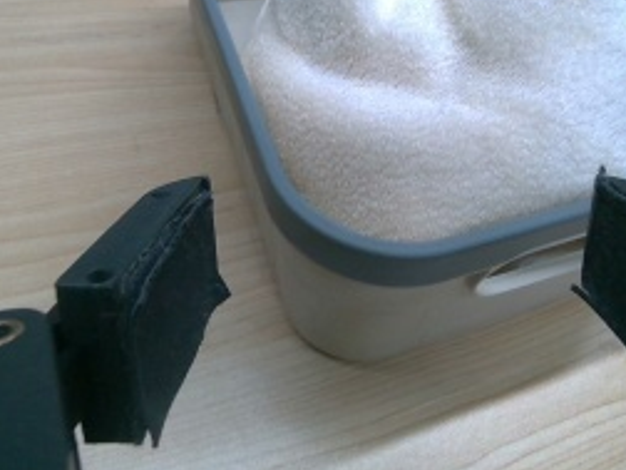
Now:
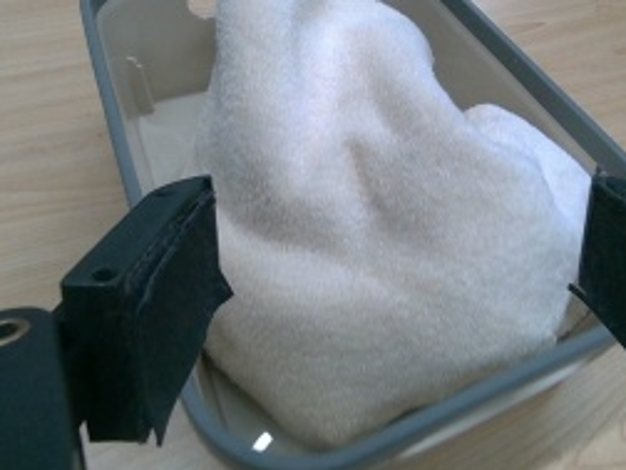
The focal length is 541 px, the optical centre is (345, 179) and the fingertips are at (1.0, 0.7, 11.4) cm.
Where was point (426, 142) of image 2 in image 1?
out of view
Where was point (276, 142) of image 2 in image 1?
out of view
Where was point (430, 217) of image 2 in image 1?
[527, 45]
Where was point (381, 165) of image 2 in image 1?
[473, 1]
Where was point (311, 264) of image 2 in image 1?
[396, 97]
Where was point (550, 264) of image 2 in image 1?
out of view
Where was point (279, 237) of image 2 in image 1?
[361, 74]
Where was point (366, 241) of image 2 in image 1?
[454, 75]
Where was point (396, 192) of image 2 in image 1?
[489, 25]
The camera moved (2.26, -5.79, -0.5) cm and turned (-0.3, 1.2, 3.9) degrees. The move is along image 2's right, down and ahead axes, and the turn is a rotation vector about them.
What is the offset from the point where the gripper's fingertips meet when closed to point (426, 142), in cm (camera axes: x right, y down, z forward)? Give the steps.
In image 1: out of view, so can't triangulate
Depth by eye ≈ 18.0 cm
Right of the camera = (x − centre x) × depth / focal length = (426 − 345) × 18.0 / 541 = 2.7 cm
Down from the camera = (y − centre y) × depth / focal length = (142 − 179) × 18.0 / 541 = -1.2 cm
Offset = (right, down, depth) − fingertips = (2.7, -1.2, 18.0) − (1.0, 0.7, 11.4) = (1.7, -1.9, 6.6) cm
Between the fingers? no
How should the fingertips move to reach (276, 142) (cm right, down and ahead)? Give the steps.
In image 1: out of view, so can't triangulate
Depth by eye ≈ 19.1 cm
Right of the camera = (x − centre x) × depth / focal length = (276 − 345) × 19.1 / 541 = -2.4 cm
Down from the camera = (y − centre y) × depth / focal length = (142 − 179) × 19.1 / 541 = -1.3 cm
Offset = (right, down, depth) − fingertips = (-2.4, -1.3, 19.1) − (1.0, 0.7, 11.4) = (-3.4, -2.0, 7.7) cm
Between the fingers? no
